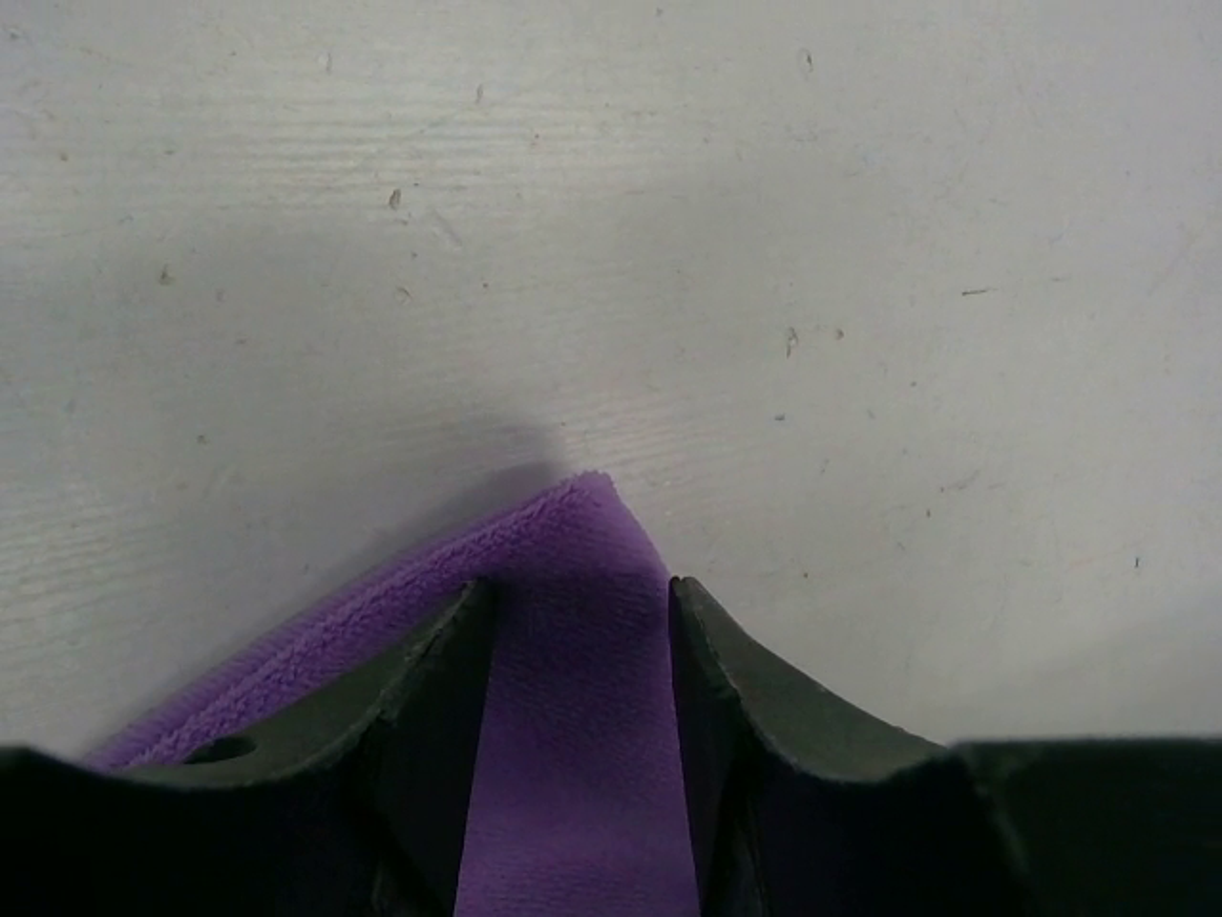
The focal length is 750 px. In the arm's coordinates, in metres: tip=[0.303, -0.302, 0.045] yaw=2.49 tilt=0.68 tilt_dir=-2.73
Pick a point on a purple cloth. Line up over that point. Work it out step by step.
Purple cloth: pixel (579, 812)
Going straight down, the gripper lands at: (558, 560)
Offset right in the image ≈ 0.005 m
Offset up in the image ≈ -0.071 m
Image right, in the arm's axes = (cos(yaw), sin(yaw)) = (cos(2.49), sin(2.49)) = (-0.795, 0.606)
Image up, in the arm's axes = (-sin(yaw), cos(yaw)) = (-0.606, -0.795)
Move = offset right · image right + offset up · image up = 0.005 · (-0.795, 0.606) + (-0.071) · (-0.606, -0.795) = (0.039, 0.059) m
Target = tip + move = (0.303, -0.302) + (0.039, 0.059) = (0.342, -0.243) m
Distance to move = √(0.039² + 0.059²) = 0.071 m
Lined up before moving (within 0.02 m)? 0.071 ≥ 0.02, so no
